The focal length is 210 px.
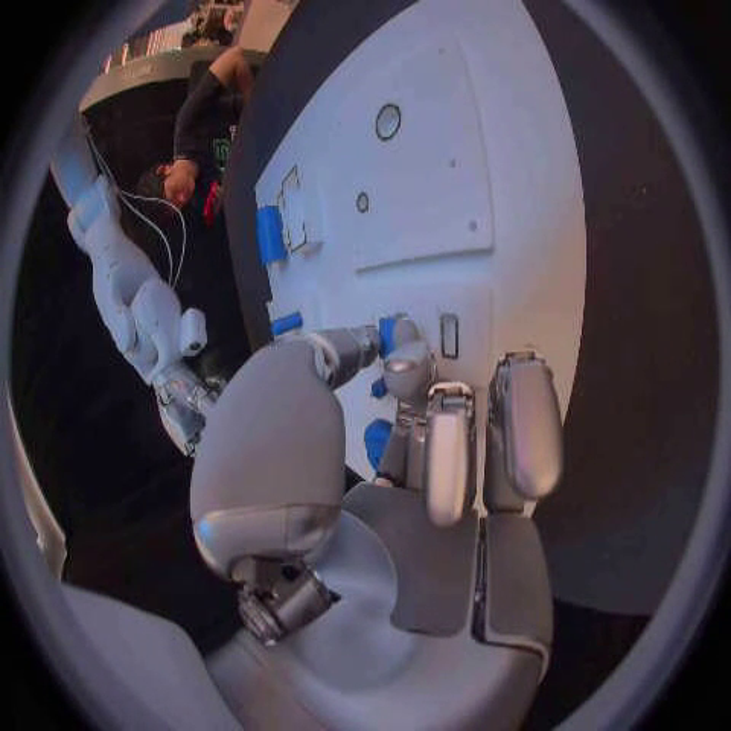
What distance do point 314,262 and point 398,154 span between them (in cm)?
13.6

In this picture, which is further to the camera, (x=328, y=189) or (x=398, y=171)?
(x=328, y=189)

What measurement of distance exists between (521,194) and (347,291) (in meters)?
0.154

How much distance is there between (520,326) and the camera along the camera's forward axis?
100 millimetres

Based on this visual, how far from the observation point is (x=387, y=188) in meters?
0.125

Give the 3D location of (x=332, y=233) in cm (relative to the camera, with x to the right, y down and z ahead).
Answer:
(-3.5, -9.9, 18.1)

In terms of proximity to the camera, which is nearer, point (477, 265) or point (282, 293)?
point (477, 265)

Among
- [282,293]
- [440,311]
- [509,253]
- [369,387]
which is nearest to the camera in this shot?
[509,253]

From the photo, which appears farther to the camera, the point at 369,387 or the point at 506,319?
the point at 369,387

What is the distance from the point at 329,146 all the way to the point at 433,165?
0.355ft

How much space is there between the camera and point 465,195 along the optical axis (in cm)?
9.4

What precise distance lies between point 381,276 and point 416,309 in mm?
37

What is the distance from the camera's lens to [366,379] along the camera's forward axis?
0.222 metres

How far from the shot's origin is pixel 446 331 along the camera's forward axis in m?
0.133

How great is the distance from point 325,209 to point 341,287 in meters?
0.064

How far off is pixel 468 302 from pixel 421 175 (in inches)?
2.74

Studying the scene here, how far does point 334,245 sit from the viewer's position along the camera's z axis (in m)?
0.186

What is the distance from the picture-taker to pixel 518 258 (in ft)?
0.293

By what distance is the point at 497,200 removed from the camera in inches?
3.40

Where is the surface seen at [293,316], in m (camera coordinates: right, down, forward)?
(-0.098, -0.050, 0.253)

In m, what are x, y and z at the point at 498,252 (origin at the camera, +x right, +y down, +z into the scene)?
(0.071, -0.050, 0.096)

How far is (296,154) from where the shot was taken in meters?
0.184

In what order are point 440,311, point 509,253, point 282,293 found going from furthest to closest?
point 282,293 > point 440,311 > point 509,253
